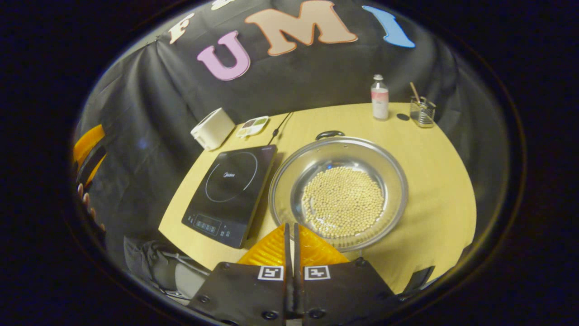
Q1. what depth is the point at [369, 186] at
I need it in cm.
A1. About 27.9 centimeters from the camera.

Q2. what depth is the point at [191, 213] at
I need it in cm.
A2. About 32.8 centimeters from the camera.

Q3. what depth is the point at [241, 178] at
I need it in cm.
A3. About 37.3 centimeters from the camera.

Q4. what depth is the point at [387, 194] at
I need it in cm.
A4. About 23.8 centimeters from the camera.

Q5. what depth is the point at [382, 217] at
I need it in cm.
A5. About 22.0 centimeters from the camera.

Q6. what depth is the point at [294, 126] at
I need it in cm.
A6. About 58.7 centimeters from the camera.

